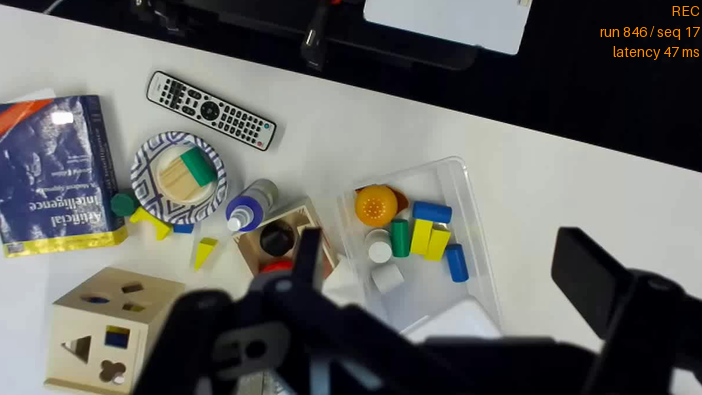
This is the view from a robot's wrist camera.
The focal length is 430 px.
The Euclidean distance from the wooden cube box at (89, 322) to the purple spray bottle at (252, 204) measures 303 mm.
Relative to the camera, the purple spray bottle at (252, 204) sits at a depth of 602 mm.
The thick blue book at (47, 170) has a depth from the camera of 670 mm.
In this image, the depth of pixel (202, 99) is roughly 679 mm.
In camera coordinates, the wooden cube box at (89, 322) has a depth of 636 mm.
